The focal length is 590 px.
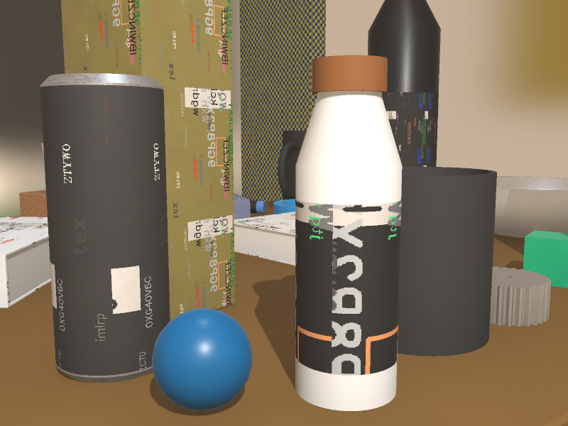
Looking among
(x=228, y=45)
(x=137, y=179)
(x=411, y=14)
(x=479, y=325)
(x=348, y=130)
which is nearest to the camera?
(x=348, y=130)

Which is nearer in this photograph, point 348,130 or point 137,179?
point 348,130

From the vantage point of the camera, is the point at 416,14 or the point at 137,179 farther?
the point at 416,14

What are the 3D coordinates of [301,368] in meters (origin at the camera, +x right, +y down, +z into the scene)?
(0.007, 0.064, 0.246)

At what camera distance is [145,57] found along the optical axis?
309 mm

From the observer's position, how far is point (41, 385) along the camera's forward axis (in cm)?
26.1

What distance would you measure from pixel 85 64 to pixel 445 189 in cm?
21.0

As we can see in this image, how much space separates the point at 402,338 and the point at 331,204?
0.104 meters

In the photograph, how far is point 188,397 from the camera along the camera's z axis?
0.726ft

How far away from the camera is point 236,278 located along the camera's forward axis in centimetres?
44.8

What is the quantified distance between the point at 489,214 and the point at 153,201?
0.539 ft

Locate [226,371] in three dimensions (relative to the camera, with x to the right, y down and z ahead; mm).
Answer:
(-21, 59, 222)

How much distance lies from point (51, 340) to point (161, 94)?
148 mm

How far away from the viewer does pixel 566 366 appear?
0.281 meters

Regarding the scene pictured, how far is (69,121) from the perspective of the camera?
24.4 centimetres

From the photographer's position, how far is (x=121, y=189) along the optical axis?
25.0cm

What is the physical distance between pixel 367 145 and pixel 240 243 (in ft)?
1.086

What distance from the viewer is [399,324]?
0.968 ft

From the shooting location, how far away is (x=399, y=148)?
710 mm

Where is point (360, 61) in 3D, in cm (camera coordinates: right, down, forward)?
(2.9, -5.7, 22.4)

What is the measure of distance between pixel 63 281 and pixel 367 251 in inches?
5.17

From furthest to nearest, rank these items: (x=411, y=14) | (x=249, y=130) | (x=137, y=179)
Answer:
(x=249, y=130), (x=411, y=14), (x=137, y=179)

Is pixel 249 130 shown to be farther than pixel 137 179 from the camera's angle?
Yes
